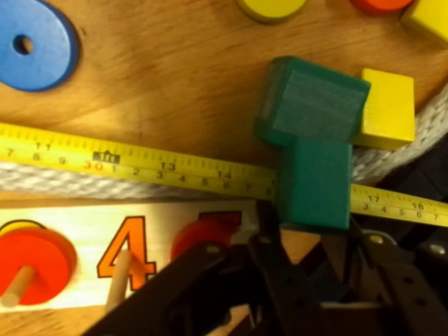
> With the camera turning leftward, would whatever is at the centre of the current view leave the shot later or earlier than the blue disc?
Earlier.
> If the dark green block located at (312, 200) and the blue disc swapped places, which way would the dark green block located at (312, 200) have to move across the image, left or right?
Left.
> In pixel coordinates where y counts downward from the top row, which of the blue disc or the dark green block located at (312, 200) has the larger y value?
The dark green block.
